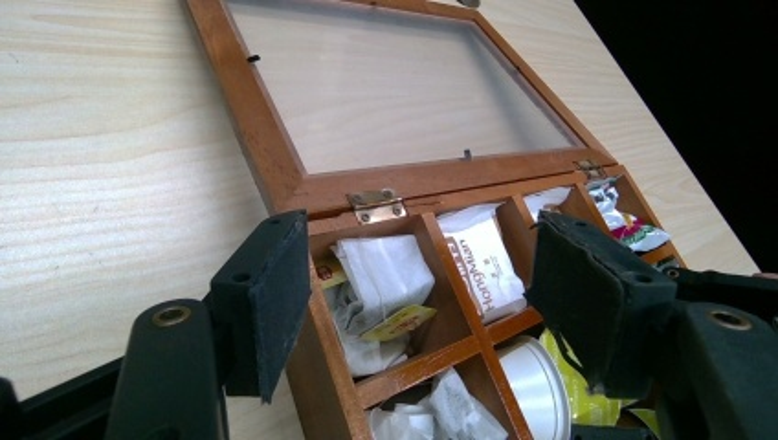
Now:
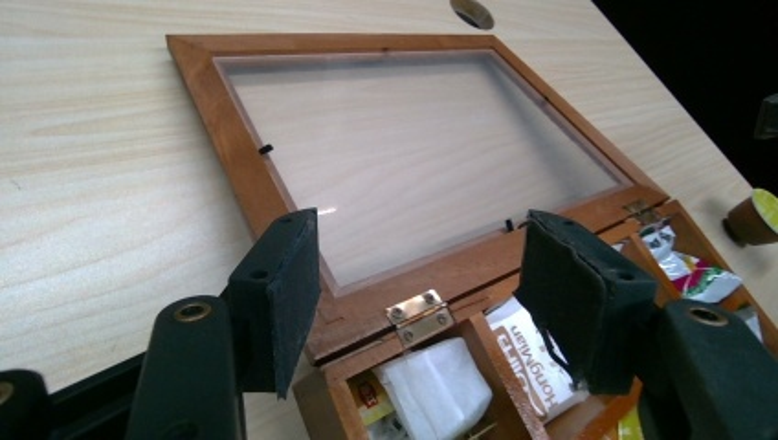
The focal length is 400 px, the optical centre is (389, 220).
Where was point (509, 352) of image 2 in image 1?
[456, 258]
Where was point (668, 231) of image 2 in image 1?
[613, 192]
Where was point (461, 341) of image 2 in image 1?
[412, 238]
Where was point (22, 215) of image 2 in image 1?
[18, 84]
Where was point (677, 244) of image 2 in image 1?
[620, 204]
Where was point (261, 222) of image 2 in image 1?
[243, 112]
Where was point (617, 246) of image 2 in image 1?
[566, 190]
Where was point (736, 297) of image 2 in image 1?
[663, 250]
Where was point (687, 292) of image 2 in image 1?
[623, 239]
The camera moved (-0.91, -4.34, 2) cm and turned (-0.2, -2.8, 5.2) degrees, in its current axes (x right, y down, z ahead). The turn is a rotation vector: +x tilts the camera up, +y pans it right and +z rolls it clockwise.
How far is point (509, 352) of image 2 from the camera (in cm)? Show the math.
Same point in image 1: (456, 258)
Lens distortion: small
Corrected for the turn = (456, 258) rotated by (0.2, 2.8, -5.2) degrees = (479, 250)
Disparity in y = 250 − 352 = -102 px
Pixels from centre = 250 − 220 = 30 px
Depth = (focal length × move down − pixels from centre × move ahead) ÷ disparity = (400 × (-4.34) − 30 × 2) ÷ (-102) = (-1736 − 60) ÷ (-102) = -1796 ÷ (-102) = 17.6 cm
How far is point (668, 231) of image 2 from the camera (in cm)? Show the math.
Same point in image 1: (613, 192)
Lens distortion: small
Corrected for the turn = (613, 192) rotated by (0.2, 2.8, -5.2) degrees = (636, 168)
Disparity in y = 168 − 231 = -63 px
Pixels from centre = 168 − 220 = -52 px
Depth = (focal length × move down − pixels from centre × move ahead) ÷ disparity = (400 × (-4.34) − (-52) × 2) ÷ (-63) = (-1736 − (-104)) ÷ (-63) = -1632 ÷ (-63) = 25.9 cm
